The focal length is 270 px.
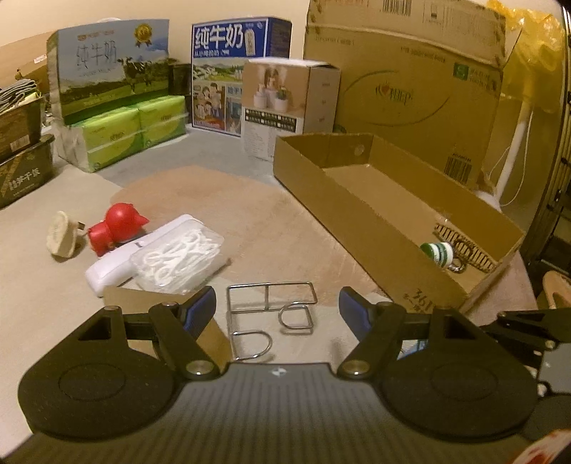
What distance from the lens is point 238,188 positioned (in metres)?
0.380

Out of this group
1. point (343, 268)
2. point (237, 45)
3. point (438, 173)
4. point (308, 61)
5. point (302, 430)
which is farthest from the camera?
point (237, 45)

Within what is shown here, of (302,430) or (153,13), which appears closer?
(302,430)

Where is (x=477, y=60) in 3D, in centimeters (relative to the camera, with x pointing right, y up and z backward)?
(34.6, 28.6, -29.5)

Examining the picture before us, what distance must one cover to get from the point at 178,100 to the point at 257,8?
2.897ft

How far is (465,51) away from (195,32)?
569 millimetres

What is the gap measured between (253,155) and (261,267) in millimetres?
285

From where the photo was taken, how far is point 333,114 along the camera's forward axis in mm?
478

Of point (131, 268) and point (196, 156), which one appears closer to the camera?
point (131, 268)

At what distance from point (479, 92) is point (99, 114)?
71.9 cm

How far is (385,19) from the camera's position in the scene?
0.345m

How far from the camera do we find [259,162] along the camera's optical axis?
459mm

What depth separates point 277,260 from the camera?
266mm

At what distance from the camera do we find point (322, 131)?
1.518 feet

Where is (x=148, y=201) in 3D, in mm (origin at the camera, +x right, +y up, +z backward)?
(-179, 34, -335)

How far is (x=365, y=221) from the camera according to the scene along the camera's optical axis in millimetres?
244

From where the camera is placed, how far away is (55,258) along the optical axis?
8.86 inches

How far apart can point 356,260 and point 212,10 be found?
4.838ft

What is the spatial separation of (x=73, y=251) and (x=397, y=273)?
335 mm

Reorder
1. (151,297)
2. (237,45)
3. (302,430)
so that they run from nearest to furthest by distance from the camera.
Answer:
(302,430) < (151,297) < (237,45)

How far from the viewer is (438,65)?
341mm

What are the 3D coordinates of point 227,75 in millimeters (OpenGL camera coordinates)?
(-109, 324, -503)

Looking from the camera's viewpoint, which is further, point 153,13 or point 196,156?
point 153,13
